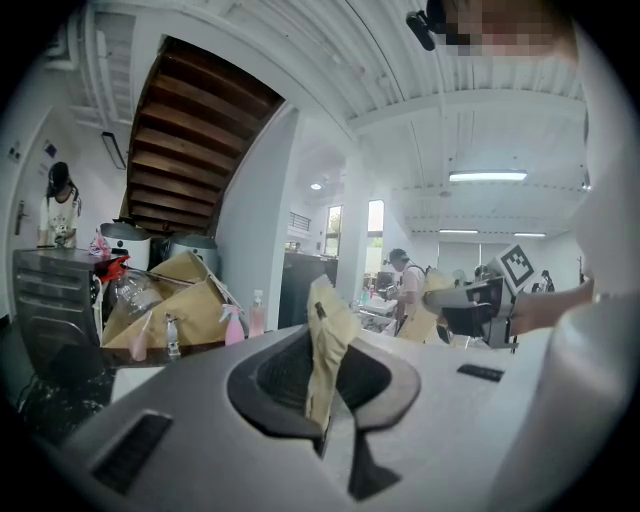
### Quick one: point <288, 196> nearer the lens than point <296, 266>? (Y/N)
Y.

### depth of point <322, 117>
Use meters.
About 1.210 metres.

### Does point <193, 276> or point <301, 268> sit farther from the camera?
Point <301, 268>.

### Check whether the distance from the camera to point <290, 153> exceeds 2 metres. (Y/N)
N.

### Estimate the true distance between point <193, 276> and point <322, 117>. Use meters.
About 1.805 metres.

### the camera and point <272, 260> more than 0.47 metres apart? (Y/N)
Y.

